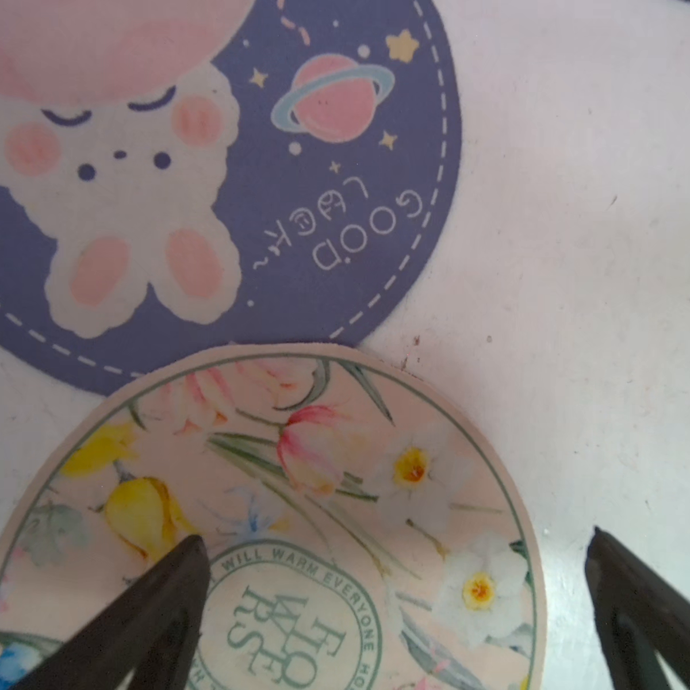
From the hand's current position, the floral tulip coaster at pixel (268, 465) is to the left.
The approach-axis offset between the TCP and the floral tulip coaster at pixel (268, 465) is 1.2 inches.
